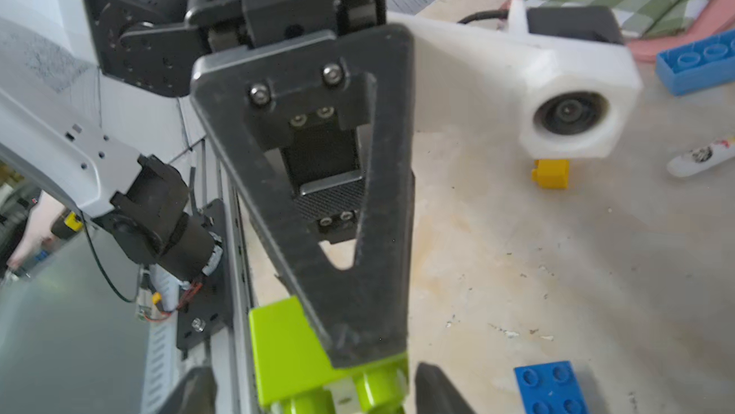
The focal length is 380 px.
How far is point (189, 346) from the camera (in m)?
0.392
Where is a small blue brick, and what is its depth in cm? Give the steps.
Pixel: (551, 395)
Edge pixels: (524, 408), (582, 393)
Size in the image = sqrt((582 - 524)^2 + (408 - 393)^2) = 60 px
Real size ≈ 3.2 cm
Distance = focal length * real size / size in the image = 380 * 3.2 / 60 = 20.3 cm
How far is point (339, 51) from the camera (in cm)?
10.5
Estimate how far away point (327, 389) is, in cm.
8.2
